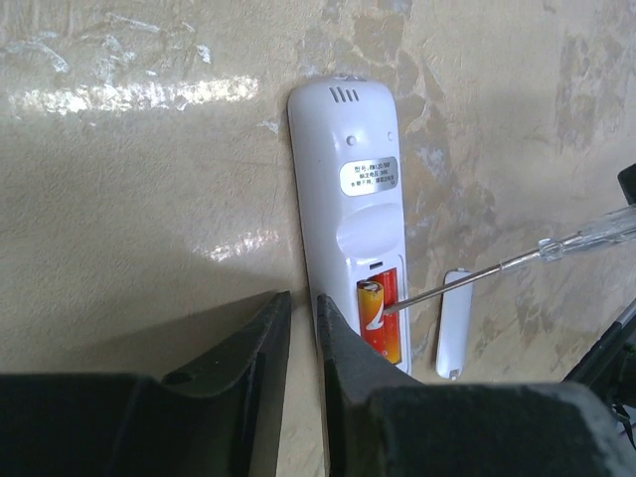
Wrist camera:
1. depth from camera for the spot at (397, 54)
It's about 168 mm away.
2. Need to know if the spot at (572, 326) is further from the camera than the spot at (177, 322). (yes/no)
yes
3. I'd like to know which is nearer the camera: the spot at (197, 276) or the spot at (96, 192).
The spot at (96, 192) is nearer the lens.
4. Estimate the distance between the camera and the spot at (573, 75).
The spot at (573, 75) sits about 276 mm away.
5. What is the distance between the spot at (197, 276) and the spot at (397, 54), measured point to point?
Best guess: 126 mm.
